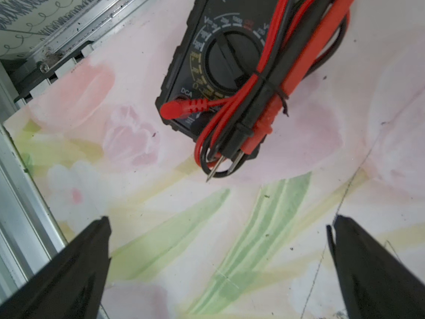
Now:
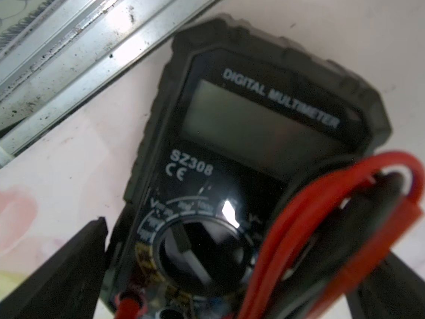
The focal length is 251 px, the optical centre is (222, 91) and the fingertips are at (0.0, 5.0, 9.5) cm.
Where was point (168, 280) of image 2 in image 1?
[209, 82]
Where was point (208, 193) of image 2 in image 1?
[240, 10]
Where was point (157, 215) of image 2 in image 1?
[207, 29]
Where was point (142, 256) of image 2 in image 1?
[194, 63]
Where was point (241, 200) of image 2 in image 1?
[259, 15]
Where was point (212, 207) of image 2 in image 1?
[241, 20]
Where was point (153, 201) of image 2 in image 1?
[206, 18]
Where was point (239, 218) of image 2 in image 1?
[258, 27]
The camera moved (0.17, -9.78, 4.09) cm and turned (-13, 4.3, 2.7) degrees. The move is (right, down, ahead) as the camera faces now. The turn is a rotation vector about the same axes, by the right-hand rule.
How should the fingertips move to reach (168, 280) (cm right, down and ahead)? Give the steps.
Same point in image 1: (209, 82)
Lens distortion: small
With the camera's turn undone = (209, 82) rotated by (13, -4.3, -2.7) degrees = (187, 24)
Shift in y = 24 - 280 = -256 px
Pixels from centre = 24 - 91 = -67 px
Depth = (focal length * move down - pixels from centre * move ahead) / shift = (251 * (-9.78) - (-67) * 4.09) / (-256) = (-2454.78 - (-274.03)) / (-256) = -2180.75 / (-256) = 8.5 cm
Right of the camera: about -1.8 cm
Down from the camera: about 6.0 cm
Offset = (right, down, depth) - fingertips = (-1.8, 6.0, 8.5) - (0.0, 5.0, 9.5) = (-1.8, 1.0, -1.0) cm
Between the fingers? yes
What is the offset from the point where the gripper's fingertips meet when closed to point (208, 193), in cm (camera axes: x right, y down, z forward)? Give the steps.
Same point in image 1: (240, 10)
Lens distortion: small
With the camera's turn undone = (240, 10) rotated by (13, -4.3, -2.7) degrees = (216, -59)
Shift in y = -59 - 193 = -252 px
Pixels from centre = -59 - 91 = -150 px
Depth = (focal length * move down - pixels from centre * move ahead) / shift = (251 * (-9.78) - (-150) * 4.09) / (-252) = (-2454.78 - (-613.5)) / (-252) = -1841.28 / (-252) = 7.3 cm
Right of the camera: about -0.4 cm
Down from the camera: about 2.8 cm
Offset = (right, down, depth) - fingertips = (-0.4, 2.8, 7.3) - (0.0, 5.0, 9.5) = (-0.4, -2.2, -2.2) cm
Between the fingers? no
